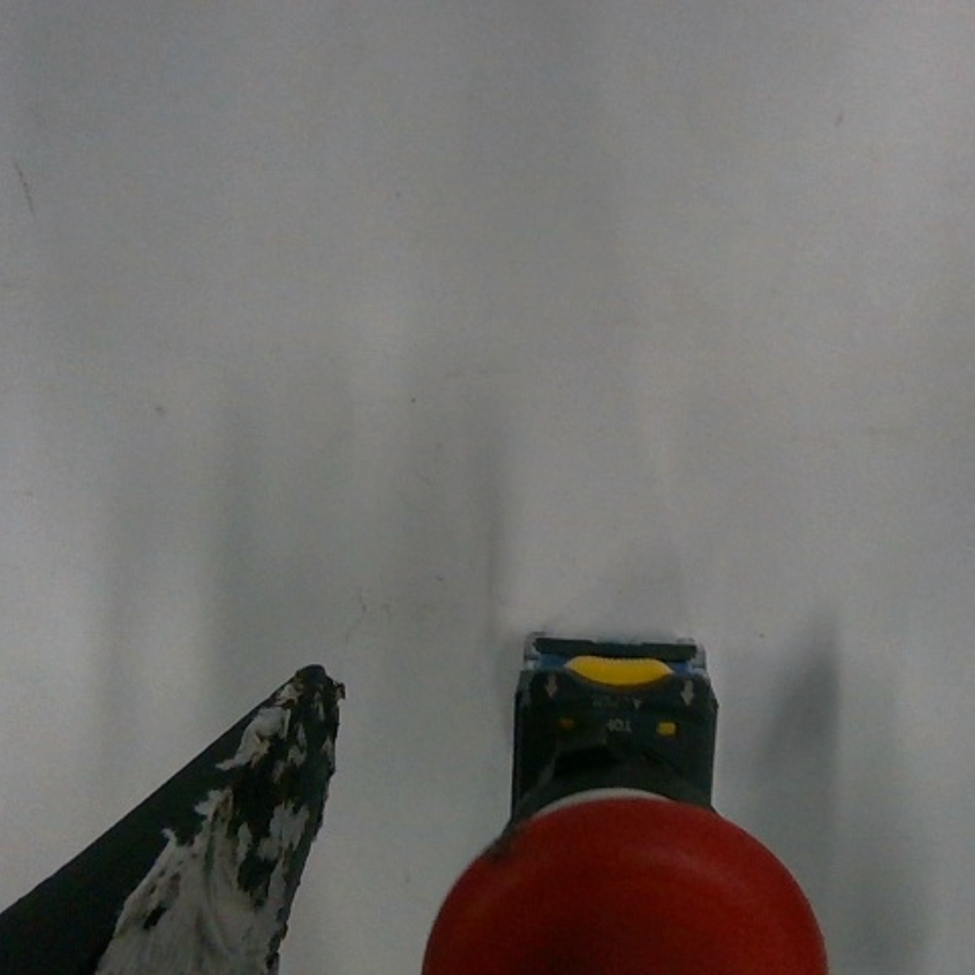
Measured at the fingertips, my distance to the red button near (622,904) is 0.033 m.
